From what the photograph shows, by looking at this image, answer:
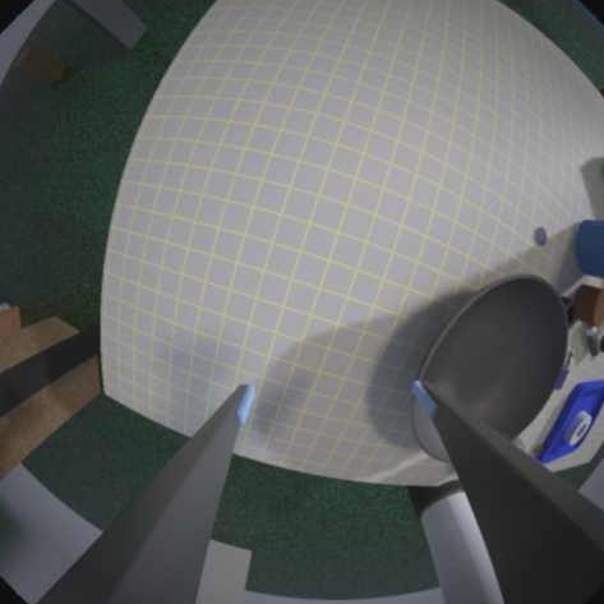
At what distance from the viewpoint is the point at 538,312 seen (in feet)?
0.517

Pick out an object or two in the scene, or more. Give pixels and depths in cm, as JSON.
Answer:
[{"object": "battery", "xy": [590, 340], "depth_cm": 17.2}, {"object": "coin", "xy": [540, 235], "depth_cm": 16.4}, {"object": "cylinder", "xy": [589, 304], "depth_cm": 15.0}, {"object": "bowl", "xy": [496, 358], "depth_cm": 19.1}, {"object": "tray", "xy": [566, 413], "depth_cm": 19.7}]

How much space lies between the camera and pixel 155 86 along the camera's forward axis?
0.695 meters

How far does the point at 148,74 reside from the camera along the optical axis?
0.677m

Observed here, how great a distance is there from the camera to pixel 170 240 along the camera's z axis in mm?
186

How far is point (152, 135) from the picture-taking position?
0.165 meters

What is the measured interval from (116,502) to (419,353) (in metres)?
2.828

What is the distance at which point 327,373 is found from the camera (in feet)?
0.670

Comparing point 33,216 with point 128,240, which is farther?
point 33,216

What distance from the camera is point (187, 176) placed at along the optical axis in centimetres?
17.4

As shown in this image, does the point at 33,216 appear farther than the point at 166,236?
Yes

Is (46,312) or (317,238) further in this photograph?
(46,312)

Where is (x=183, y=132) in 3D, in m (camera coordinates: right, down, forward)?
(-0.100, -0.143, 0.164)

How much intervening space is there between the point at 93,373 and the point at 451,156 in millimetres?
1525

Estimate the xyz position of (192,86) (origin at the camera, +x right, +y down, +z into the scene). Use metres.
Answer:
(-0.098, -0.192, 0.153)

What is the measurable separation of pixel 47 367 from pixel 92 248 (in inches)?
22.56

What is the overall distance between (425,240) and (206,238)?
0.559 feet

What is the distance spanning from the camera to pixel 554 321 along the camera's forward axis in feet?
0.480
